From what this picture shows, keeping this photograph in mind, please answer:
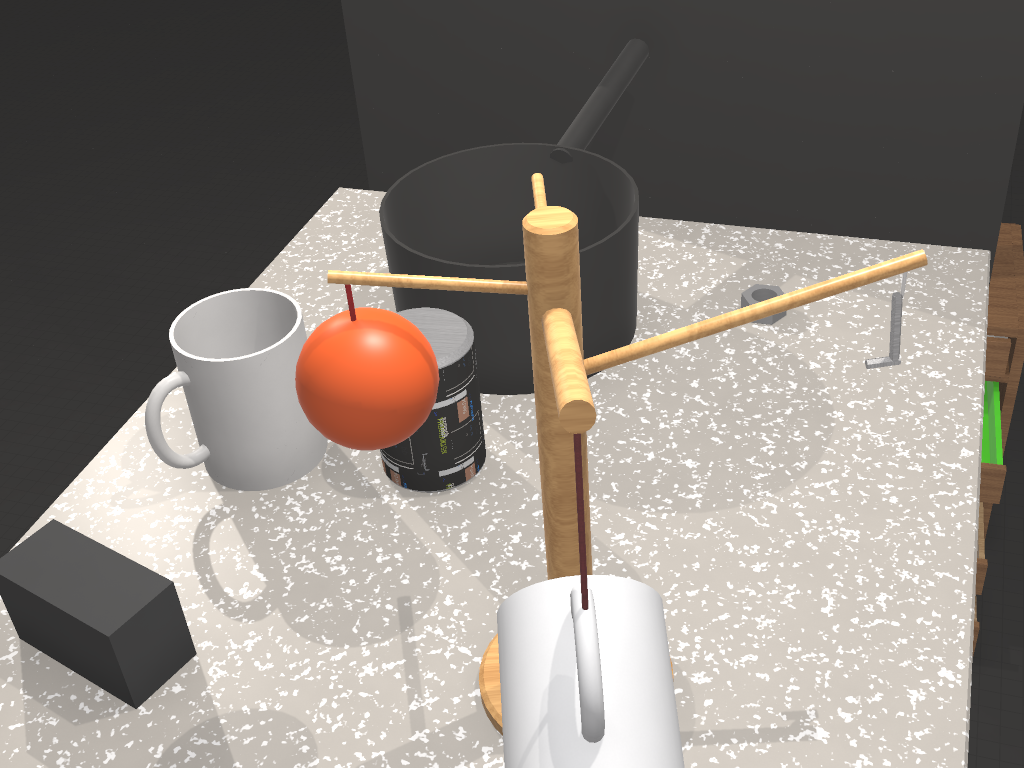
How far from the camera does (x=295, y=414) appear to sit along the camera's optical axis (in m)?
0.853

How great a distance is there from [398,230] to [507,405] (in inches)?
7.04

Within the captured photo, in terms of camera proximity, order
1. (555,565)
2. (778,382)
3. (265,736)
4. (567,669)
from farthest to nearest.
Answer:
(778,382) → (265,736) → (555,565) → (567,669)

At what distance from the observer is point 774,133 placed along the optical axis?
115.5 centimetres

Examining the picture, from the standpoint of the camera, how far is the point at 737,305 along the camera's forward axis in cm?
102.1

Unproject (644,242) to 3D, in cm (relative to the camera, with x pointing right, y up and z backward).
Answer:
(11.9, 12.7, -111.3)

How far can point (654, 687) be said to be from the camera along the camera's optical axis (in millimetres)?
553

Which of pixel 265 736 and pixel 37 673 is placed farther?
pixel 37 673

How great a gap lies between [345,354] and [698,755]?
302mm

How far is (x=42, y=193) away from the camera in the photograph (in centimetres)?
332.5

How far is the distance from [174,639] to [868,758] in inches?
15.72

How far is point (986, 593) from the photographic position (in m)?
1.951

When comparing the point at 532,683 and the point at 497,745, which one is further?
the point at 497,745

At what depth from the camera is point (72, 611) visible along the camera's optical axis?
703 millimetres

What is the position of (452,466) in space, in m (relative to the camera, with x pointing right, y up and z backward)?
(-0.041, -0.056, -0.844)

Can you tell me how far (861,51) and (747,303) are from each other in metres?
0.271

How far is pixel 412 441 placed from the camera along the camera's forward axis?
0.827m
